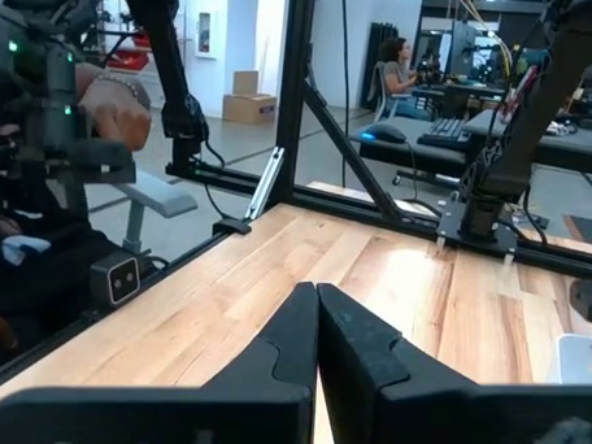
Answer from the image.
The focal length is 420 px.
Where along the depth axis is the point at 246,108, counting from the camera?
The distance between the lens and the point at 246,108 is 4.765 m.
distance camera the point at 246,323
The distance between the lens and the point at 246,323 is 0.457 m.
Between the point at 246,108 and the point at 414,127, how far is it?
Measured in 3D, the distance from the point at 414,127 to the point at 246,108 is 3.698 m.
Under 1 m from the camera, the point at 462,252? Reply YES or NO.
YES
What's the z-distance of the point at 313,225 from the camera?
In this image, the depth of the point at 313,225 is roughly 0.738 m.
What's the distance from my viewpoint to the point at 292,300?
From where the picture was taken, the point at 292,300 is about 0.093 m away.
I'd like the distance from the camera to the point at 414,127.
From where the picture was taken, the point at 414,127 is about 1.329 m away.
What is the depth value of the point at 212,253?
Seen from the camera, the point at 212,253 lies at a depth of 0.595 m.
